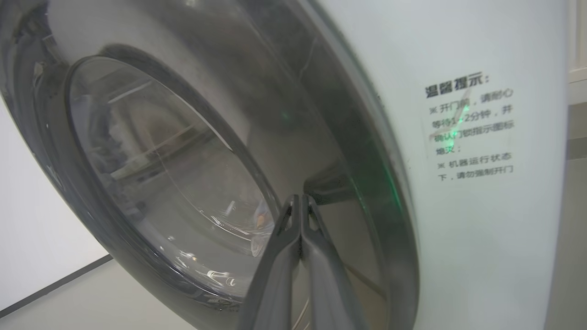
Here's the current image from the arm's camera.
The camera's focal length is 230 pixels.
Give an estimate of the distance between the surface at (123, 309) and the surface at (118, 315). Answer in a sentence.
Between the surface at (123, 309) and the surface at (118, 315), the distance is 25mm.

Checking: how far is the surface at (118, 315) from my camera right now? Answer in a sentence.
In this image, the depth of the surface at (118, 315) is roughly 723mm.

what is distance of the surface at (123, 309) to the camera
Answer in a sentence.
The camera sees the surface at (123, 309) at a depth of 748mm.

